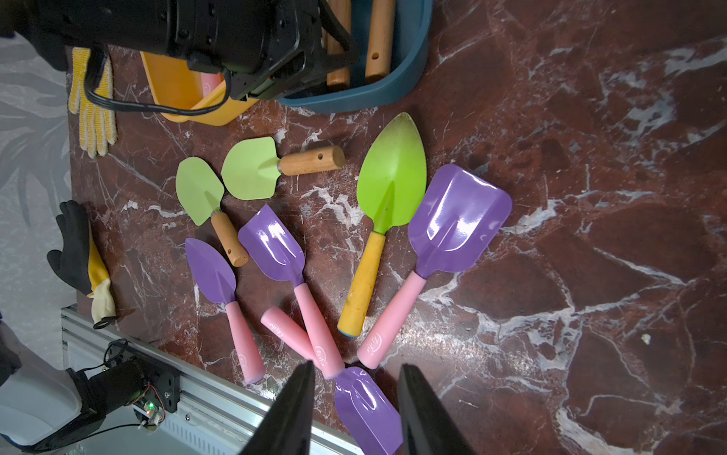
If this scene were split into depth-ordered layers for compositing, would the layer for the purple blade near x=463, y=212 sit above the layer for the purple shovel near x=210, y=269?
Answer: yes
Suppose the purple blade stays put and the gripper edges right from the camera's view. Does the gap between them shrink?
Answer: yes
Which way, left or right in the camera's view, would the purple shovel move if kicked on the side turned away from the purple blade?
Answer: right
Is it correct to say that the purple shovel sits nearer to the camera than the purple blade?
Answer: no
